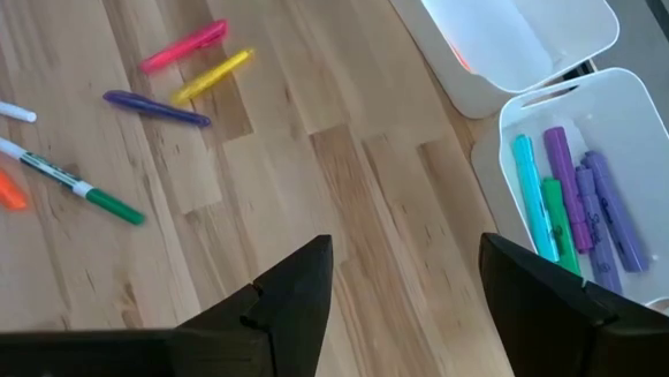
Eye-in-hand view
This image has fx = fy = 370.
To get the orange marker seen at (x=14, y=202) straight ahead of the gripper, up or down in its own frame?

Down

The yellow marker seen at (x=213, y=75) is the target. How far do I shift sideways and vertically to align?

155 mm to the left, 31 mm up

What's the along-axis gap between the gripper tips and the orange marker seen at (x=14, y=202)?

~172 mm

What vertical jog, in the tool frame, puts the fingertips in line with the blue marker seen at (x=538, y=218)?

90 mm down

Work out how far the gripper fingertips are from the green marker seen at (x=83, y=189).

~312 mm

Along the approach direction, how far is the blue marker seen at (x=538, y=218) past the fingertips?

~208 mm

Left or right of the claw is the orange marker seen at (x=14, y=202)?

Left

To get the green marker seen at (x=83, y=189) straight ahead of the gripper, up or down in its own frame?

Down

